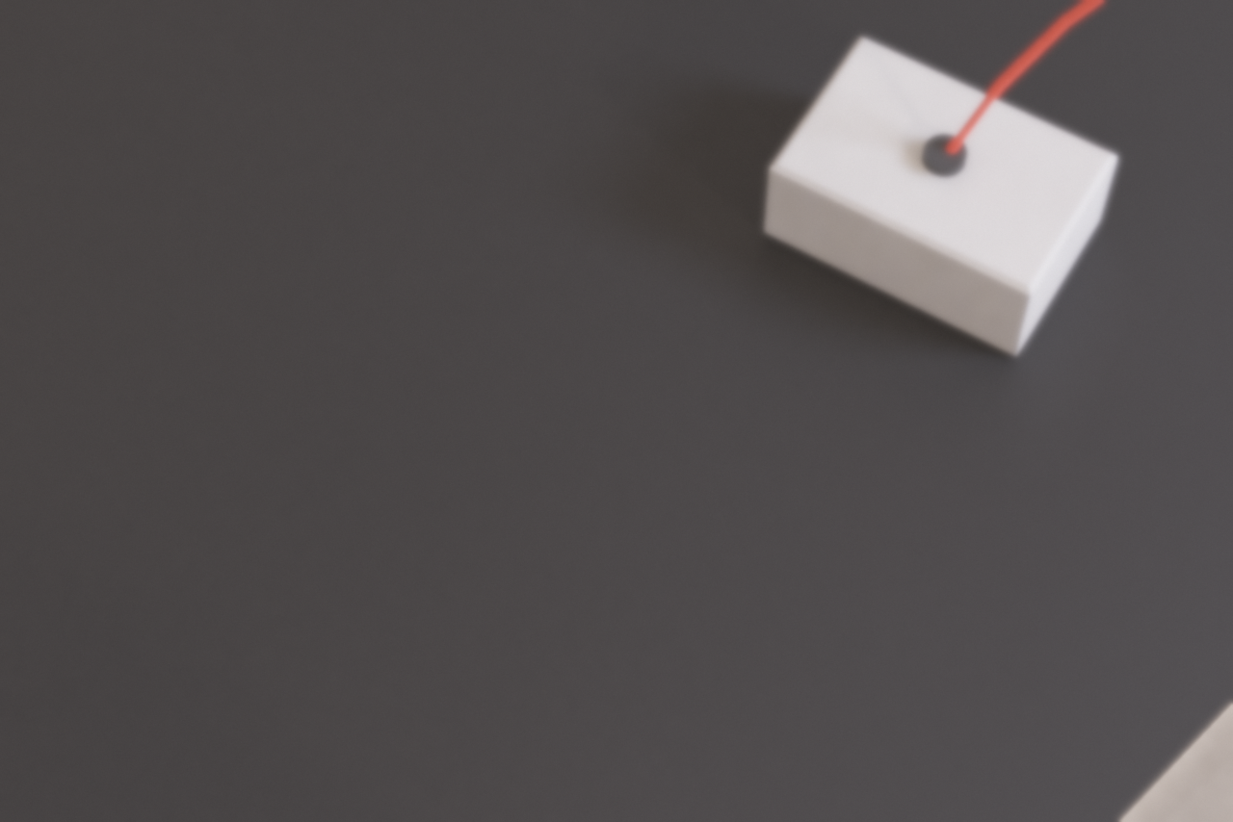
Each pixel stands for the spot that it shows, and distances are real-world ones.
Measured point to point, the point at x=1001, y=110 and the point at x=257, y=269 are 10.9 inches apart.
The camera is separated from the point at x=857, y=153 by 36.2 inches.
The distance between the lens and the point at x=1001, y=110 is 36.5 inches.
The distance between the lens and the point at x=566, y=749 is 33.8 inches.
